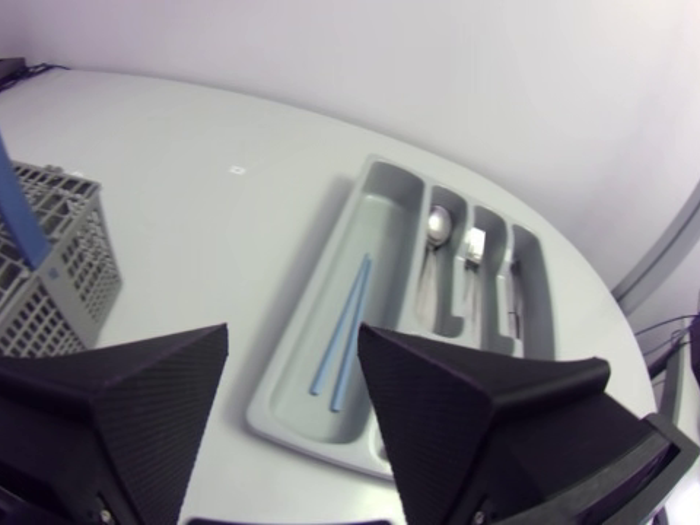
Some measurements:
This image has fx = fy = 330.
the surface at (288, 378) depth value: 26 cm
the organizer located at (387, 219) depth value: 44 cm
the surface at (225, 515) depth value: 17 cm
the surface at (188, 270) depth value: 30 cm
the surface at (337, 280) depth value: 34 cm
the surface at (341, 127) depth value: 59 cm
